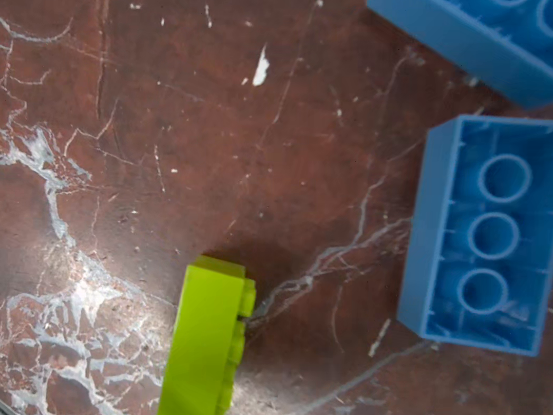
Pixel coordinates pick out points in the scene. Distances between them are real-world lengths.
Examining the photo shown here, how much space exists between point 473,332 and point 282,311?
0.198ft

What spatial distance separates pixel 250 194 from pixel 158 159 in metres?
0.04

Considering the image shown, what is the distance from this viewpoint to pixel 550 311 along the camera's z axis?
0.506 ft

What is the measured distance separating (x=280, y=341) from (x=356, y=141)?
0.08m

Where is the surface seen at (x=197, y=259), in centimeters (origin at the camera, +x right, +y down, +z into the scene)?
(-3.1, 1.9, 13.4)

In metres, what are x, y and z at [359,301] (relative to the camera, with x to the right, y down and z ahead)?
(0.029, 0.035, 0.149)

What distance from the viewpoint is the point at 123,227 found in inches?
5.57

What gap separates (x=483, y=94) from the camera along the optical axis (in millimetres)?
154

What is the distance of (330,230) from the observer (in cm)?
14.8

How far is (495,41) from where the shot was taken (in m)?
0.13

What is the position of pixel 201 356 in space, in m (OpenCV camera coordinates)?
(-0.025, 0.046, 0.113)

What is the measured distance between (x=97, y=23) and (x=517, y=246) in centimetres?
16.8

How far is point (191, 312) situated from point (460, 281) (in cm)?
8.4

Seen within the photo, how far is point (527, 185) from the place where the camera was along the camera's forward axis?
0.428 feet

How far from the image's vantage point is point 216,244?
0.14m

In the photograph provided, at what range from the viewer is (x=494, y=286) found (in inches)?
5.20

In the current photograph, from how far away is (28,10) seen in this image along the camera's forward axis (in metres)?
0.14
